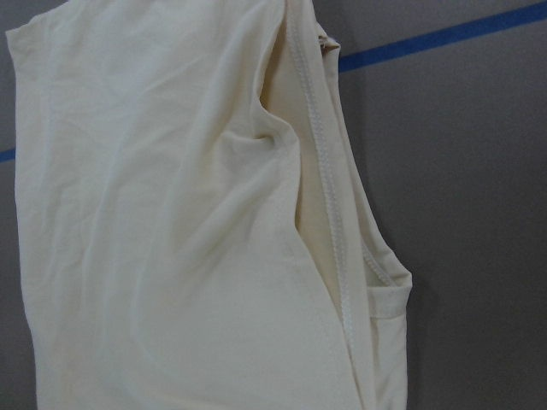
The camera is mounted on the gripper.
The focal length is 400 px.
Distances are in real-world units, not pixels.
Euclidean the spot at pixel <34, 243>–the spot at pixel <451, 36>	35.4 cm.
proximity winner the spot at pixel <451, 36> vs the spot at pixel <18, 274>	The spot at pixel <451, 36>.
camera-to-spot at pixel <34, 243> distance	33.9 cm.
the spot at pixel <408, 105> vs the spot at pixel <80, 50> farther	The spot at pixel <80, 50>.
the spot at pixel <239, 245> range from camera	27.0 cm.
